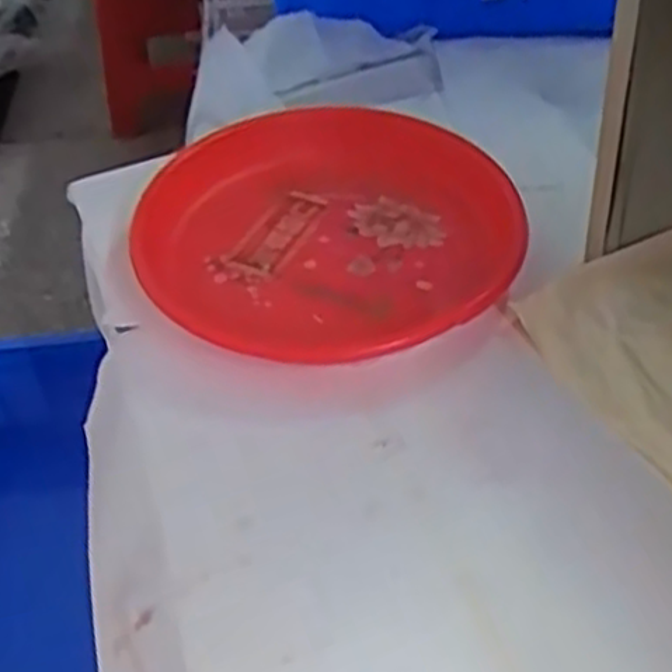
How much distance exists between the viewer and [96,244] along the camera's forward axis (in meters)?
0.616

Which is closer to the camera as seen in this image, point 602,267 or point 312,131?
point 602,267

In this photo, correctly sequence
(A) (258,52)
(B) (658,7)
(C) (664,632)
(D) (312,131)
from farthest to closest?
(A) (258,52) → (D) (312,131) → (B) (658,7) → (C) (664,632)

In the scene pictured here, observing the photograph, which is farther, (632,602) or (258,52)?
(258,52)

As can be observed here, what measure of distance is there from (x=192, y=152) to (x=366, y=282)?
15.2cm

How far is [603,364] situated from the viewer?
1.687 feet

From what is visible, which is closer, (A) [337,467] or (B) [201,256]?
(A) [337,467]

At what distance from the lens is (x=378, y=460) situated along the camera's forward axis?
47.9 cm

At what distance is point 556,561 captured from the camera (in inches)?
17.22

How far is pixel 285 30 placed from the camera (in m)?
0.765

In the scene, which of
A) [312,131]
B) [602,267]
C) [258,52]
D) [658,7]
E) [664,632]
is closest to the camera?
[664,632]

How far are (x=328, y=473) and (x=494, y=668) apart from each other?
12.5 cm

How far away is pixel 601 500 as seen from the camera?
459mm

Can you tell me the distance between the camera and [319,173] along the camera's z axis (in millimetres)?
651

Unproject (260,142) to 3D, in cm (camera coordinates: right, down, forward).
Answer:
(-5.2, -13.2, 65.3)

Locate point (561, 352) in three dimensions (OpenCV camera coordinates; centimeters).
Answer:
(12.6, 0.9, 52.3)

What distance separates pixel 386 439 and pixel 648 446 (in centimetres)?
13.4

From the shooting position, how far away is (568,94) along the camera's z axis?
0.702 metres

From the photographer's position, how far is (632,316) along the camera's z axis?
53.2 cm

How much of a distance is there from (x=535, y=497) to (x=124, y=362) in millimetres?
259

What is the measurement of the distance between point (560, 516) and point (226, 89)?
1.540ft

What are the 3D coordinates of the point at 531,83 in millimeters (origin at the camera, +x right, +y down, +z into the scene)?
(150, -194, 727)

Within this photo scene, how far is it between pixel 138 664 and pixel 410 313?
0.251 m
